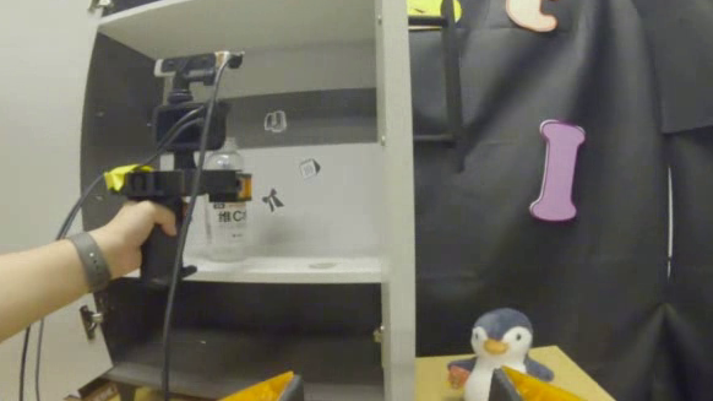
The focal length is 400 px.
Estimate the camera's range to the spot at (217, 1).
50.5 cm
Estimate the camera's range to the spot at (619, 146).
92.4 cm
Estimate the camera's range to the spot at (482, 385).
58.6 cm
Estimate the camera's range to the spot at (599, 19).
90.9 cm
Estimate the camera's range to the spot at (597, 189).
94.4 cm
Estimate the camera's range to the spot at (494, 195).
98.8 cm
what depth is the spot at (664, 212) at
90.3 cm
